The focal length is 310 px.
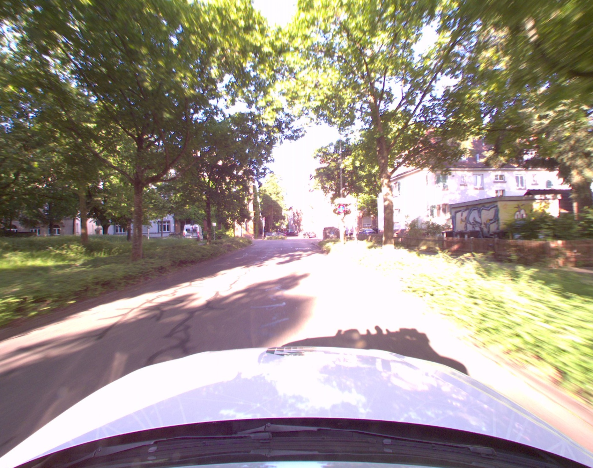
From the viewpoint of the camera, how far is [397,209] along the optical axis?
33627 mm

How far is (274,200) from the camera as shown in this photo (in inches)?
3088

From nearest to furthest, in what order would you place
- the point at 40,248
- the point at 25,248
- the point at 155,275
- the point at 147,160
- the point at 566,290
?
the point at 566,290 < the point at 155,275 < the point at 147,160 < the point at 25,248 < the point at 40,248

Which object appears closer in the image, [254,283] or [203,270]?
[254,283]

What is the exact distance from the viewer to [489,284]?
5.23 meters

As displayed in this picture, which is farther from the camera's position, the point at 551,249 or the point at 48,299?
the point at 551,249

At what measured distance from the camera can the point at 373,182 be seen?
2249cm

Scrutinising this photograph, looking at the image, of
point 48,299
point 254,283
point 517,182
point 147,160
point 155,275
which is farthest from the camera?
point 517,182

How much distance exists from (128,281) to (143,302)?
2.40 meters

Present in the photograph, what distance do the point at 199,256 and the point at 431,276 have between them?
11937 millimetres

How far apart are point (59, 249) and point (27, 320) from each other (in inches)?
479

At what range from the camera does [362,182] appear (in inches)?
955

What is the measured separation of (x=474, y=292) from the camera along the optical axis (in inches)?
199

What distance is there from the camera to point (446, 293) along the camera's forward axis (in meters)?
5.73

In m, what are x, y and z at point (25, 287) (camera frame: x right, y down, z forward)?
(-5.26, 1.03, 5.85)

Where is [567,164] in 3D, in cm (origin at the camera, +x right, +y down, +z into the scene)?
(1108, -282, 1304)

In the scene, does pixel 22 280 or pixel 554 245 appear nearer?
pixel 22 280

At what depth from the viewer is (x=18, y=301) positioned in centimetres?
551

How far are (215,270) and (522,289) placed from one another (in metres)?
10.6

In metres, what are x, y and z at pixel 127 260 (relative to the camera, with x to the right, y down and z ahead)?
(-6.35, 0.98, 11.38)

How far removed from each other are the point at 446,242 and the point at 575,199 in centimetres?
510

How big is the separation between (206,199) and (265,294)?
734 inches

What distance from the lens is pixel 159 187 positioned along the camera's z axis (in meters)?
23.8
